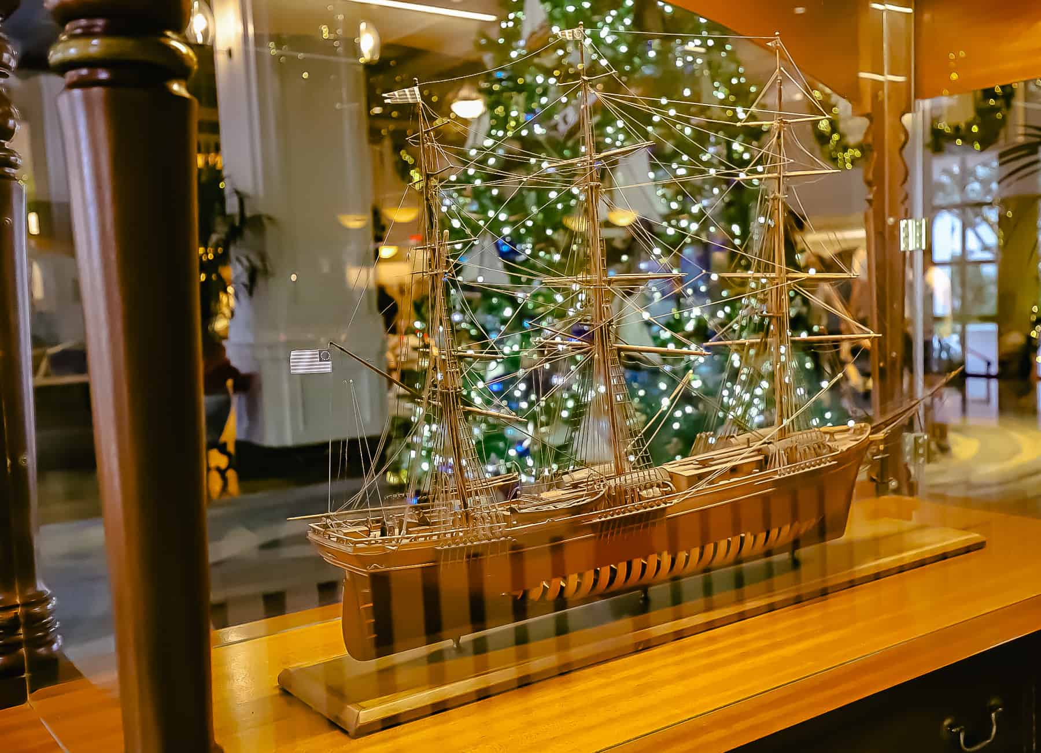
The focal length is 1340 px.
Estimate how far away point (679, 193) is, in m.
2.14
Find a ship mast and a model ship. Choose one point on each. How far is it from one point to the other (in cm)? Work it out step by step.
Ship mast: at (597, 270), depth ≈ 198.3 cm
Model ship: at (610, 464), depth ≈ 195.2 cm
Offset in the image plane ≈ 28.5 cm
Depth offset = 198.3 - 195.2 = 3.1 cm
Straight-line distance = sqrt(offset in the image plane^2 + depth offset^2) = sqrt(28.5^2 + 3.1^2) = 28.7 cm
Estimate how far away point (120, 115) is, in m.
1.36
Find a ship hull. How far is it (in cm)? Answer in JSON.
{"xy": [587, 556], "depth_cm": 189.3}
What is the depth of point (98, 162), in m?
1.36
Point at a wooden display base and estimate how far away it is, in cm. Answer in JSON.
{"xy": [606, 627], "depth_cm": 194.6}
